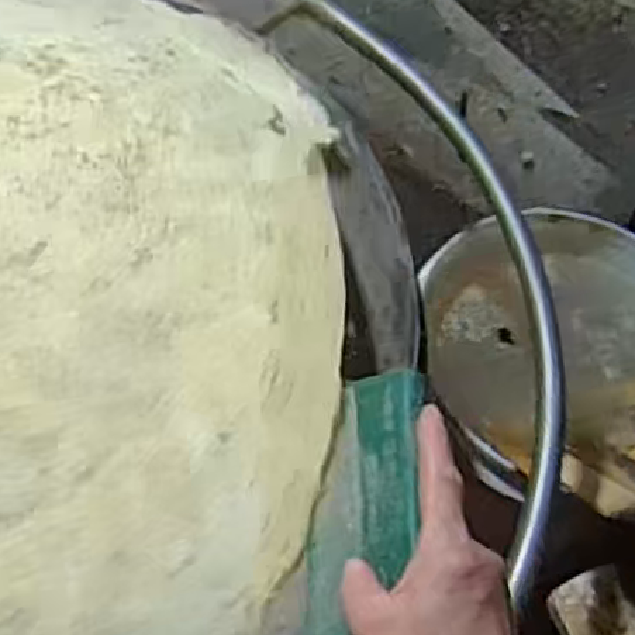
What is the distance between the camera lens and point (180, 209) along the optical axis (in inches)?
26.08

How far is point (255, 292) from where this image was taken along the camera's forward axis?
624 millimetres

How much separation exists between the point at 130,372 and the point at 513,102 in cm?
58.8

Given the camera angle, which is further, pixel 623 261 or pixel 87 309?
pixel 623 261

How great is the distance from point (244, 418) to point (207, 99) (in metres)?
0.27

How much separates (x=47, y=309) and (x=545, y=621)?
428 mm

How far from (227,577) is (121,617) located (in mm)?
59

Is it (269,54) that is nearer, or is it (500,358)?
(269,54)

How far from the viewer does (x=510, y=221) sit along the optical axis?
0.71 m

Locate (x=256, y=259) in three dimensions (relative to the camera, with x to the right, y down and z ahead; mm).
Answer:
(-41, -39, 638)

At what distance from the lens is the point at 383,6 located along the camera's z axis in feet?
3.23

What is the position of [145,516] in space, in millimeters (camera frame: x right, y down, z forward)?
(-97, 112, 543)

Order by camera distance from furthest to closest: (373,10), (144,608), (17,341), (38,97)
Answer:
(373,10), (38,97), (17,341), (144,608)

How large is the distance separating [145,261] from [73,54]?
0.20 meters

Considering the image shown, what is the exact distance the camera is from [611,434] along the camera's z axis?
876 millimetres

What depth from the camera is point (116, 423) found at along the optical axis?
574 millimetres

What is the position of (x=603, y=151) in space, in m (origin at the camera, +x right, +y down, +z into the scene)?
(0.298, -0.174, 0.985)

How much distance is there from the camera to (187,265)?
0.64 m

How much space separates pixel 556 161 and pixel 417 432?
62.6 centimetres

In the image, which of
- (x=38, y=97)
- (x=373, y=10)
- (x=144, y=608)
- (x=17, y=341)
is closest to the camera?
(x=144, y=608)

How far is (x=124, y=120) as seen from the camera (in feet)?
2.29

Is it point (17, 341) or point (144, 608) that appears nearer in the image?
point (144, 608)

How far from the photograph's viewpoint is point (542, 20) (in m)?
0.92
